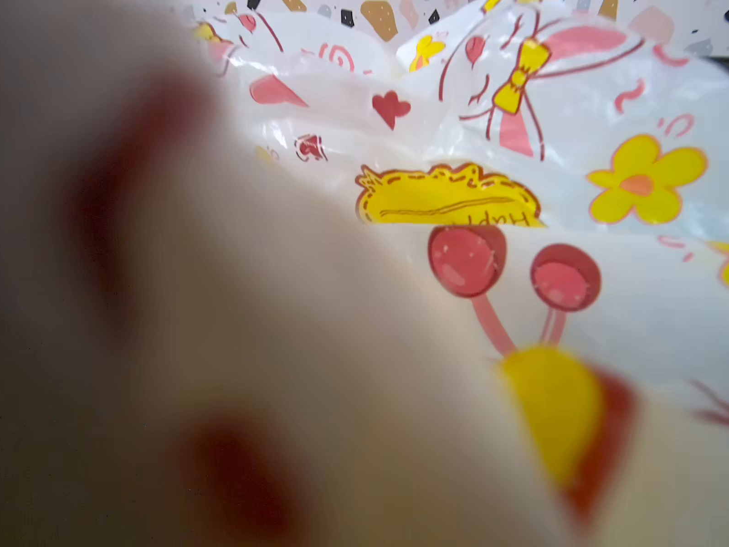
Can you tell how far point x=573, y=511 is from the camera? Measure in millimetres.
38 millimetres.
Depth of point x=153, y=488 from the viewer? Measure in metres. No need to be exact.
0.04 metres.
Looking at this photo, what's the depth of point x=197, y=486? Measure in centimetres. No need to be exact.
4 centimetres.
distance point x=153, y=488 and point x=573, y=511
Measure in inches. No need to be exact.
2 inches.
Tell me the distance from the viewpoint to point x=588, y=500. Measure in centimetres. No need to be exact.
4 centimetres.
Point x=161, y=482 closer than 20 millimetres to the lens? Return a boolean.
False
